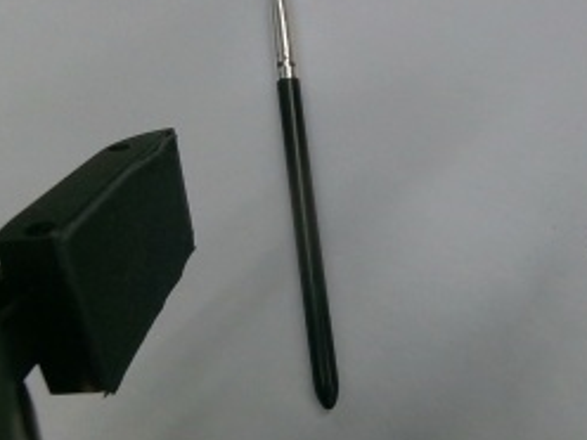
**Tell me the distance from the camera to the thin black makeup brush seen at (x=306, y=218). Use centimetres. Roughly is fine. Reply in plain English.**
The camera is 16 centimetres from the thin black makeup brush seen at (x=306, y=218).

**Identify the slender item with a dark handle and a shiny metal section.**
It looks like a thin brush, with its tip out of view.

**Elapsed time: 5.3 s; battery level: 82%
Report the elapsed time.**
The elapsed time is 5.3 s.

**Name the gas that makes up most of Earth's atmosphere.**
Nitrogen

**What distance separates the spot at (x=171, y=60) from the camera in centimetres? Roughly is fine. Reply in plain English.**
Depth: 18 centimetres.

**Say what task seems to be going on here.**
A gripper seems to be reaching for a thin brush on a pale surface.

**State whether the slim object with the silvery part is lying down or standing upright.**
Lying down

